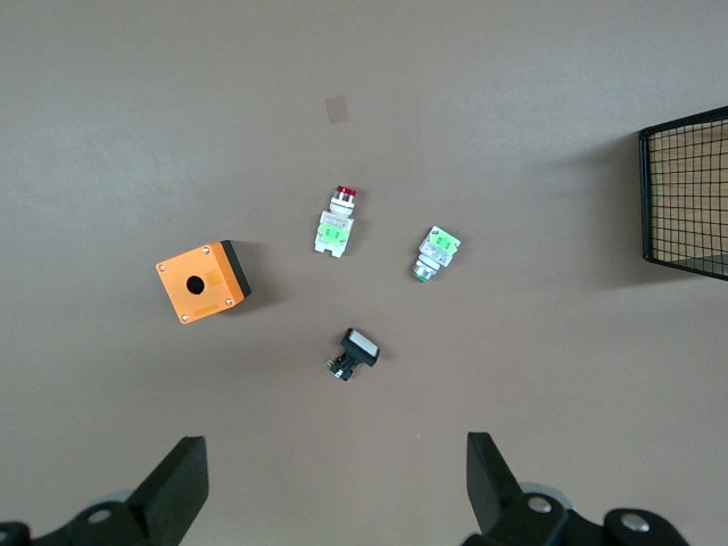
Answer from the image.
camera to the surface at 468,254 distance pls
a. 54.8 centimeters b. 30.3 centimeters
a
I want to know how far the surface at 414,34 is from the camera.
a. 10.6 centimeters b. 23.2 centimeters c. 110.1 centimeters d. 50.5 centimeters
d
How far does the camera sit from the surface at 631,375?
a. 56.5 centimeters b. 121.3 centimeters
a
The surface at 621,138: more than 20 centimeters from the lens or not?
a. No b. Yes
b
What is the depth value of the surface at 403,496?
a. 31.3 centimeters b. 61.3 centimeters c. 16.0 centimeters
b
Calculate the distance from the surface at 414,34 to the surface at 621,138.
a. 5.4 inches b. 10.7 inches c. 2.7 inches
b
